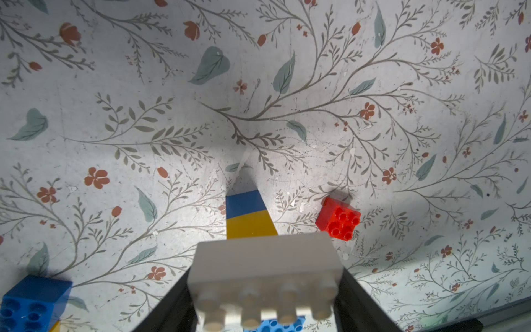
Q: What is the lateral distance, with direction, from the gripper tips to the yellow brick at (x=249, y=225)? Tell me briefly.
A: Maybe 1.0 cm to the left.
Q: The yellow brick at (x=249, y=225) — how far ahead of the fingertips along the approach axis? Tell me briefly.
A: About 3.6 cm, forward only.
